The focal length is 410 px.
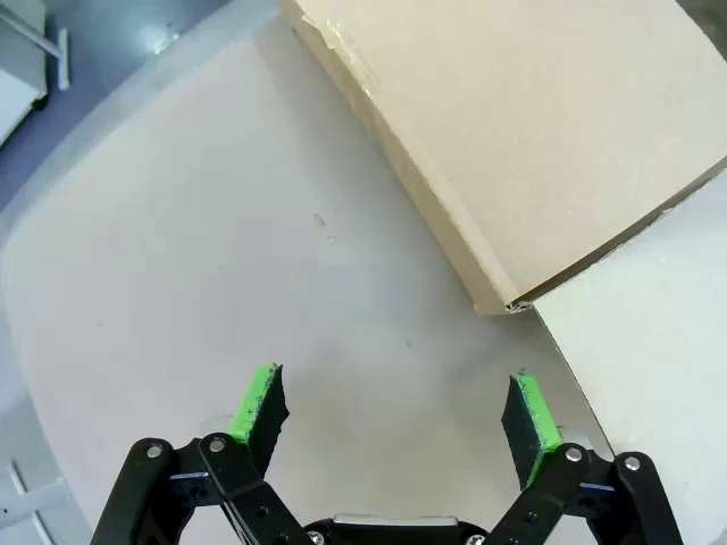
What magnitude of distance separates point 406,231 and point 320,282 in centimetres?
6.0

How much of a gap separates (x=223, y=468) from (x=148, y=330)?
216 millimetres

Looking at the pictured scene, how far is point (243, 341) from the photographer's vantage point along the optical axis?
25.1cm

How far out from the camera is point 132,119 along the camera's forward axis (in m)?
0.287

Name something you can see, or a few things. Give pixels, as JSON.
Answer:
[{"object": "box", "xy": [534, 135]}]

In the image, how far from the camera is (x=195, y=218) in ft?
0.868

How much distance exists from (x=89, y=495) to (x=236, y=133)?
0.320 m

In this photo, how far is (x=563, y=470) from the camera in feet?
0.287

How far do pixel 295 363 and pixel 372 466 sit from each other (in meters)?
0.077

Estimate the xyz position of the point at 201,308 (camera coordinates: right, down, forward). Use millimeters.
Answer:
(-113, 10, 257)

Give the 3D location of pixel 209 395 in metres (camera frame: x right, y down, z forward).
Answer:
(-0.107, 0.067, 0.251)

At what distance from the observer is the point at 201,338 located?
255 mm

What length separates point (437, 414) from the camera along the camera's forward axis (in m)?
0.228

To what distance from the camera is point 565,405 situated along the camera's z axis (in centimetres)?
21.8

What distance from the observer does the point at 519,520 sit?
0.238ft
